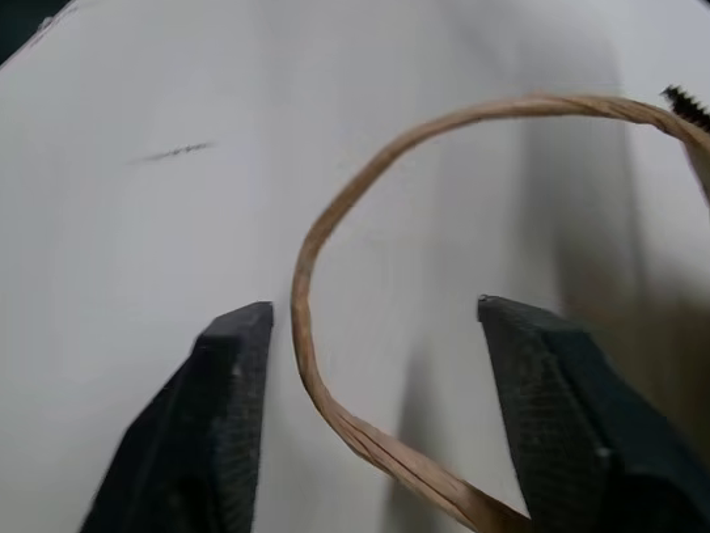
nearest pick (point (x=377, y=368), point (x=461, y=43)): point (x=377, y=368)
nearest pick (point (x=532, y=331), point (x=413, y=432)): point (x=532, y=331)
nearest pick (point (x=595, y=397), point (x=118, y=173)): point (x=595, y=397)
point (x=413, y=432) → point (x=118, y=173) length (inches): 3.6
